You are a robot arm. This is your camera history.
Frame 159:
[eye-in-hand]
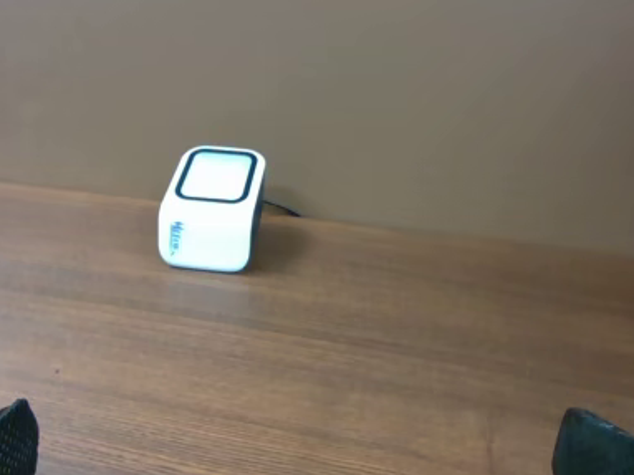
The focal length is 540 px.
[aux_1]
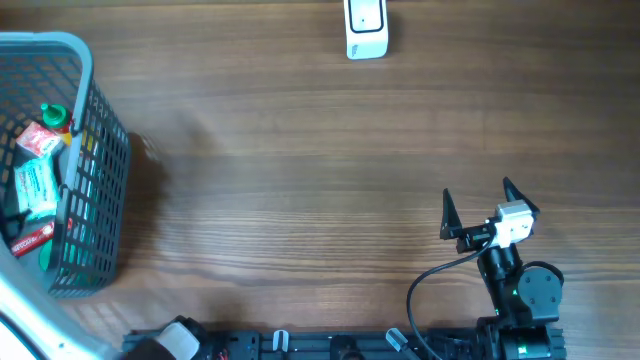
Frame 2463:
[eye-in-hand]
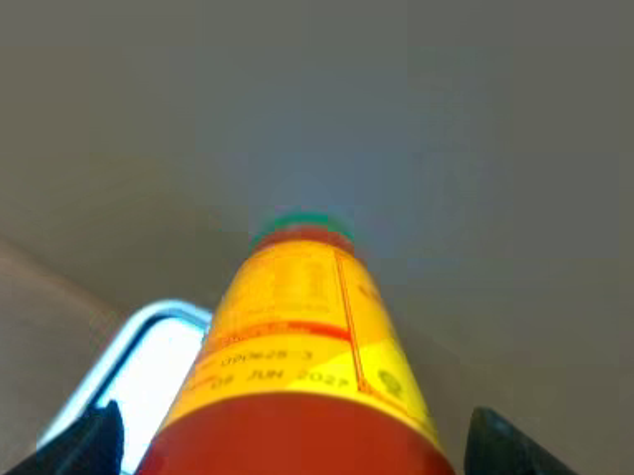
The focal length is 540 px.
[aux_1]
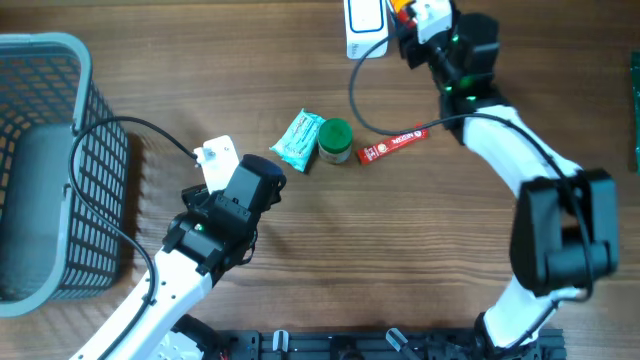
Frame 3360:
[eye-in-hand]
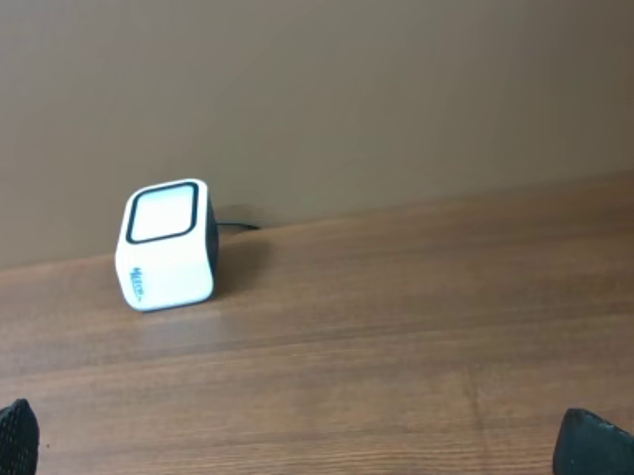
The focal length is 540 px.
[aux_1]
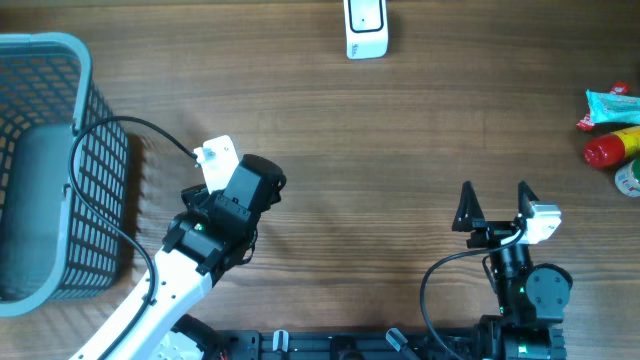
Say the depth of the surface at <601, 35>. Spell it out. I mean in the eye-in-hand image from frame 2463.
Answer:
Two hundred twenty-two millimetres
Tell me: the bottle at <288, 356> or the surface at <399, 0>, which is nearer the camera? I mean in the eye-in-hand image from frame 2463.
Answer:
The bottle at <288, 356>
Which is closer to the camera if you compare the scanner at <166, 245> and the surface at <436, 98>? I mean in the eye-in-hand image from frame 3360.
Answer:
The scanner at <166, 245>
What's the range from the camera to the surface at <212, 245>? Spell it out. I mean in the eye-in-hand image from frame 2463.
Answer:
Three hundred forty-three millimetres
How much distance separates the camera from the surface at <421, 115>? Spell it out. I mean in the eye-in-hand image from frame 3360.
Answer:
Five hundred eighty-nine millimetres
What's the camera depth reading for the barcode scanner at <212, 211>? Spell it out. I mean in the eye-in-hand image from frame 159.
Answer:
Five hundred two millimetres
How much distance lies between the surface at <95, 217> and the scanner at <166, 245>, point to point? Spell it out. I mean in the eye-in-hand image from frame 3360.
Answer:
Two hundred one millimetres
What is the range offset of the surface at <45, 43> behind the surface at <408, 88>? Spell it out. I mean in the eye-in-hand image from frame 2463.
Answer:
Fifty-nine millimetres
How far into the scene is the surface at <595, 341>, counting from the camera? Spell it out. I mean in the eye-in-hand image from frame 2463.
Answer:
Two hundred eighty-five millimetres
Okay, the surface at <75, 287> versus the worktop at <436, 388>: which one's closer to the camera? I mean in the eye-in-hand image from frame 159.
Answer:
The worktop at <436, 388>
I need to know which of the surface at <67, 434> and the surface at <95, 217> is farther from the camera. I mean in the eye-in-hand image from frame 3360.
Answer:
The surface at <95, 217>
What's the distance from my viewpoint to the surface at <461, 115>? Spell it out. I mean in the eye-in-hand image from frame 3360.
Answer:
Five hundred eighty-nine millimetres
